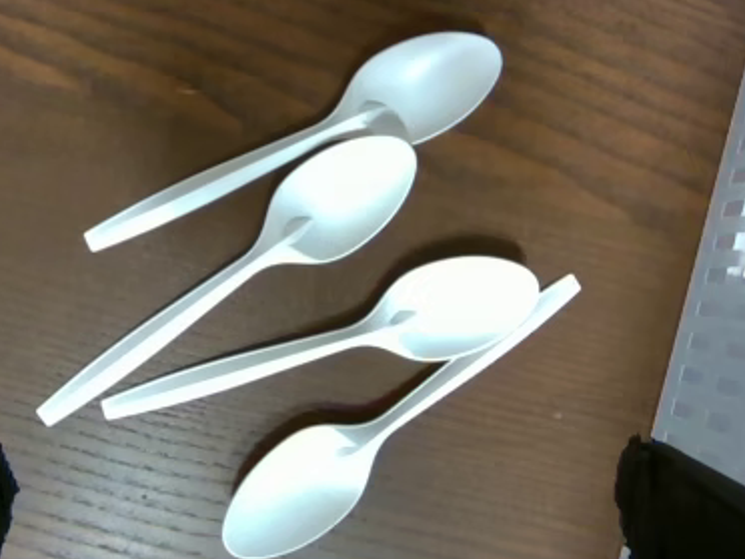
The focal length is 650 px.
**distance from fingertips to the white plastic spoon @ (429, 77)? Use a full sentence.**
From the end effector fingertips to the white plastic spoon @ (429, 77) it is 7.3 inches.

